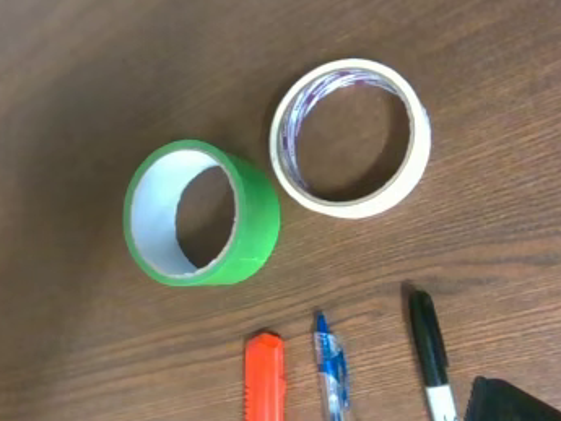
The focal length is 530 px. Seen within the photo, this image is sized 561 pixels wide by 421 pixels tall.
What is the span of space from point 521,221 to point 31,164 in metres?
0.38

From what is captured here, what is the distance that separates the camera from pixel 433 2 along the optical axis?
323 millimetres

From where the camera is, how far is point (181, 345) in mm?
366

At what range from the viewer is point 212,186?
37.0 centimetres

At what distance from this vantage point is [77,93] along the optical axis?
435 millimetres

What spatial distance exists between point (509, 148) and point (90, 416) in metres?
0.34

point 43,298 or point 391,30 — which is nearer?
point 391,30

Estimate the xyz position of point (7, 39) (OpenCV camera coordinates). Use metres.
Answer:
(-0.264, -0.165, 0.482)

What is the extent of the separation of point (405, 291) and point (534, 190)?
86 mm

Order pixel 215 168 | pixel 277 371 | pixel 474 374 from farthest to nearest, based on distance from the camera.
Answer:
pixel 215 168, pixel 277 371, pixel 474 374

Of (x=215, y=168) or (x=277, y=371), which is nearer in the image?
(x=277, y=371)

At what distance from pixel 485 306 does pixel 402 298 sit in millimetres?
43

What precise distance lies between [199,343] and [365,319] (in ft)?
0.38

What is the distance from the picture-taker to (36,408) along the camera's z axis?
415 mm

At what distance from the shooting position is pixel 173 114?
1.284 ft

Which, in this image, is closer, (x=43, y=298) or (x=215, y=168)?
(x=215, y=168)

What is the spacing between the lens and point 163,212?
36.3cm

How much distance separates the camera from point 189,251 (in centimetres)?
37.2

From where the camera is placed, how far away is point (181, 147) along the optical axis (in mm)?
322

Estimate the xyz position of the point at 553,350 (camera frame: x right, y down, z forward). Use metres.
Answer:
(0.136, 0.070, 0.279)

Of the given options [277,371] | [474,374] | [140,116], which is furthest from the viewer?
[140,116]

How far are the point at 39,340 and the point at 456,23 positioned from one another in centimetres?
38.7

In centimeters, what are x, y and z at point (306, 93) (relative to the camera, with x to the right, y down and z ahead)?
(1.5, -7.2, 33.0)
